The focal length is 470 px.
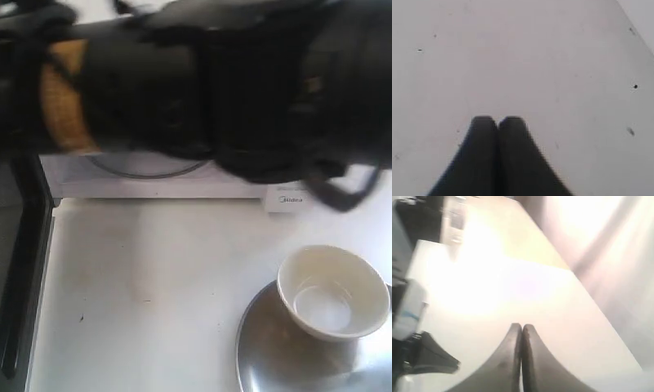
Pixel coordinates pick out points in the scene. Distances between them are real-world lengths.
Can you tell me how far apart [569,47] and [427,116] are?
0.104m

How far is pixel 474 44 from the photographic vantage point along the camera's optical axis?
1.068 ft

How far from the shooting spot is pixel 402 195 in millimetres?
256

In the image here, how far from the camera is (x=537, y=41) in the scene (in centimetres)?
32.3

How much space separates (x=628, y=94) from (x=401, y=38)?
0.535 feet

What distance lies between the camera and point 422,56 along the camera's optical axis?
12.71 inches

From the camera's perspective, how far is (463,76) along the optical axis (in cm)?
30.8

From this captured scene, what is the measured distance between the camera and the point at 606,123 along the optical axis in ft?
0.907

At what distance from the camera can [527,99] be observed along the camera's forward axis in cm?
29.1

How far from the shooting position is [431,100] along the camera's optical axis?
0.296 metres

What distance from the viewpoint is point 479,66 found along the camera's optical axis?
0.313 m

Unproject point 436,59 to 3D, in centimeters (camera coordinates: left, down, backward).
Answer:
(5.9, -2.6, -31.9)

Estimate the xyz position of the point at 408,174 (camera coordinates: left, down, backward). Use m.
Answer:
(0.063, 0.041, -0.264)

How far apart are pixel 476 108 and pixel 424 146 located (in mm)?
39

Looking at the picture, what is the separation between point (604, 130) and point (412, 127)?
0.368 ft

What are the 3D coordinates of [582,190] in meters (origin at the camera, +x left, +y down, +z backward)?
(-0.030, 0.046, -0.251)

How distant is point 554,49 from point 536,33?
1.9 centimetres

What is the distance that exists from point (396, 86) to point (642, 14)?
0.535 ft
